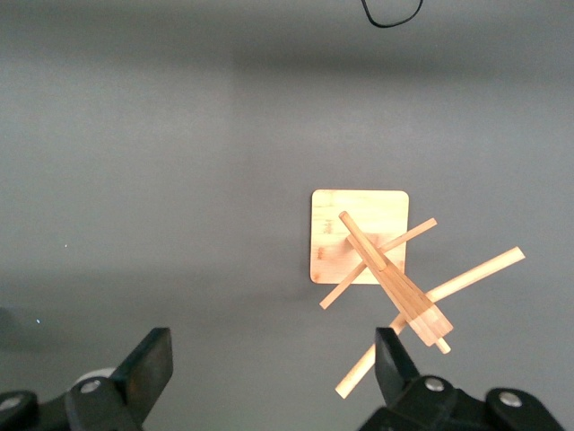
### camera to pixel <474, 141> distance pls
A) 42.5 in
B) 12.1 in
C) 79.9 in
D) 22.7 in
D

### distance from camera to pixel <372, 329>?
A) 51.6 in
B) 24.3 in
B

### Tell me how far into the scene pixel <156, 366> sits, measured from the camera.
A) 9.9 in
B) 2.9 in
C) 5.3 in
D) 18.5 in
C

